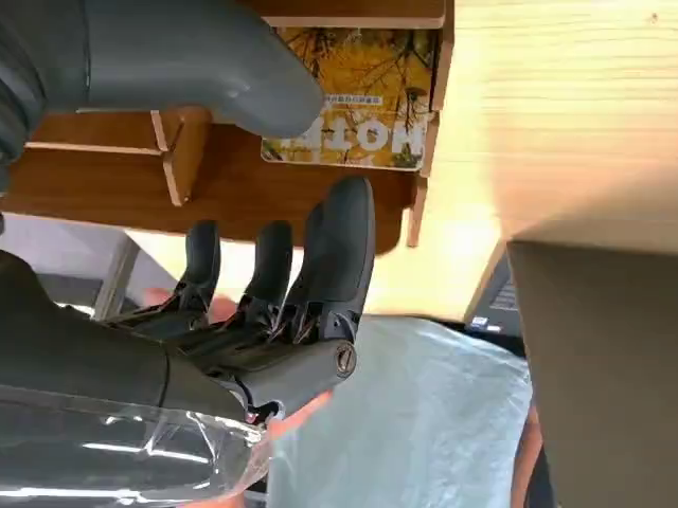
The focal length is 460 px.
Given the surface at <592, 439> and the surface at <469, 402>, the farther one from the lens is the surface at <469, 402>.
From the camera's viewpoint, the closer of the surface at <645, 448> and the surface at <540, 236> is the surface at <645, 448>.
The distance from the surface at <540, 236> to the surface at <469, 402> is 28.4 centimetres.
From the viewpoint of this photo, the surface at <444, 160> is 33.7 centimetres away.
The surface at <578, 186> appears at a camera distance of 34.3 centimetres.
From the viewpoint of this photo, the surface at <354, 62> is 16.9 centimetres away.
